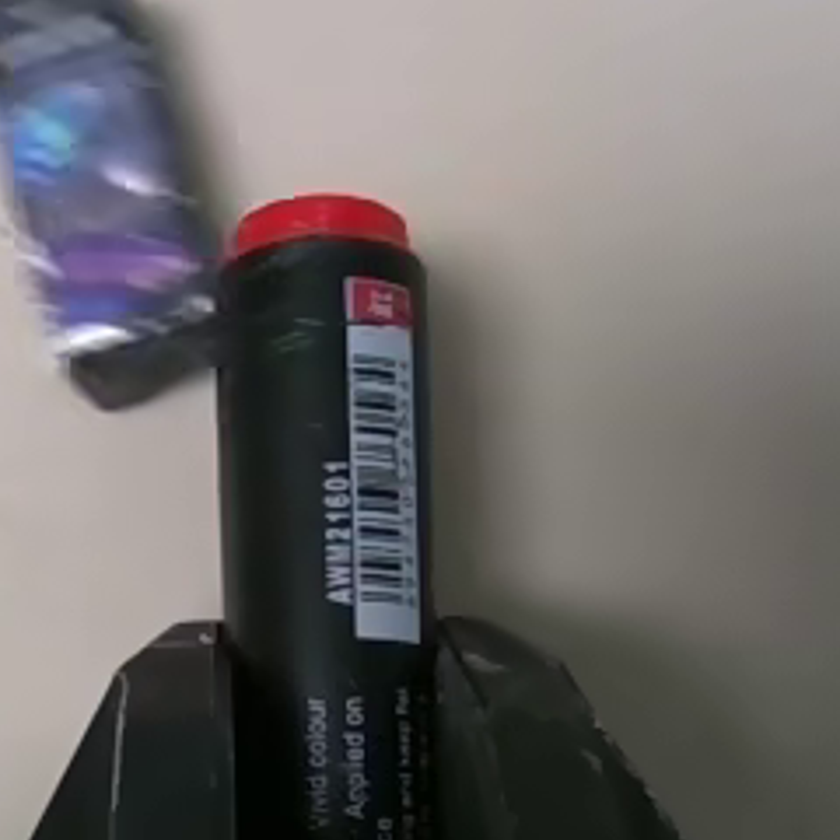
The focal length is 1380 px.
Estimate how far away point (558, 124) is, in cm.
14.1
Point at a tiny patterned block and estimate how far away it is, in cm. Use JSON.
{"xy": [82, 194], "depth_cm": 13.5}
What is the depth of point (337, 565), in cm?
11.5
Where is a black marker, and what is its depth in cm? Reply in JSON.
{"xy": [330, 558], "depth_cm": 11.5}
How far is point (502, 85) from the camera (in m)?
0.142
